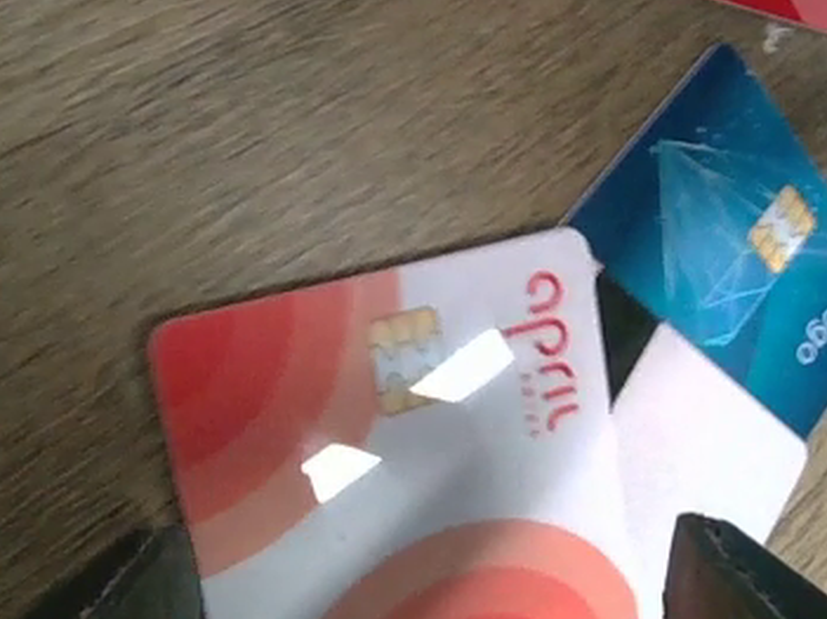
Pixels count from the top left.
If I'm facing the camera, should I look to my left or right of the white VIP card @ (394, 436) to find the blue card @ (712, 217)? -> left
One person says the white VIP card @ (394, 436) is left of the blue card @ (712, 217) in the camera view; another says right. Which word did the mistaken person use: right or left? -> right
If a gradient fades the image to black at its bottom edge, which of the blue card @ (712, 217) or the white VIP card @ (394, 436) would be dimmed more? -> the white VIP card
